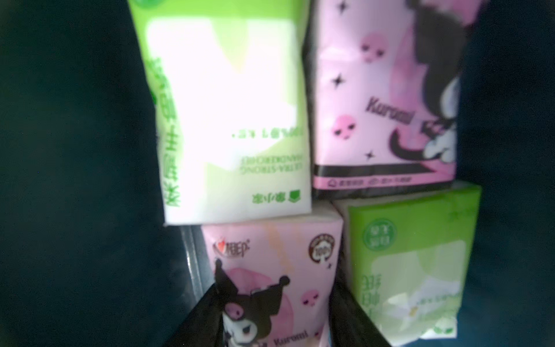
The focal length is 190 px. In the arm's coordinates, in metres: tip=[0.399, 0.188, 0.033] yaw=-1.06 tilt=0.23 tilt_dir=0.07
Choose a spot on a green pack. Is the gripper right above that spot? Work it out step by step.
Green pack: at (409, 235)
Spot straight below the gripper: (276, 288)
Gap right in the image ≈ 0.045 m
Gap up in the image ≈ 0.038 m
Image right, in the arm's axes = (cos(yaw), sin(yaw)) = (cos(-1.06), sin(-1.06)) = (0.489, -0.872)
Image up, in the arm's axes = (-sin(yaw), cos(yaw)) = (0.872, 0.489)
Move = gap right × image right + gap up × image up = 0.045 × (0.489, -0.872) + 0.038 × (0.872, 0.489) = (0.055, -0.021) m
Target = tip + move = (0.399, 0.188) + (0.055, -0.021) = (0.454, 0.167) m
Distance to move = √(0.055² + (-0.021)²) = 0.059 m
Lined up (within 0.02 m)? 0.059 ≥ 0.02, so no
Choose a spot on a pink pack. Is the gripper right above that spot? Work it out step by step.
Pink pack: at (386, 48)
Spot straight below the gripper: (276, 288)
Gap right in the image ≈ 0.028 m
Gap up in the image ≈ 0.092 m
Image right, in the arm's axes = (cos(yaw), sin(yaw)) = (cos(-1.06), sin(-1.06)) = (0.489, -0.872)
Image up, in the arm's axes = (-sin(yaw), cos(yaw)) = (0.872, 0.489)
Move = gap right × image right + gap up × image up = 0.028 × (0.489, -0.872) + 0.092 × (0.872, 0.489) = (0.094, 0.021) m
Target = tip + move = (0.399, 0.188) + (0.094, 0.021) = (0.493, 0.209) m
Distance to move = √(0.094² + 0.021²) = 0.096 m
Lined up (within 0.02 m)? 0.096 ≥ 0.02, so no
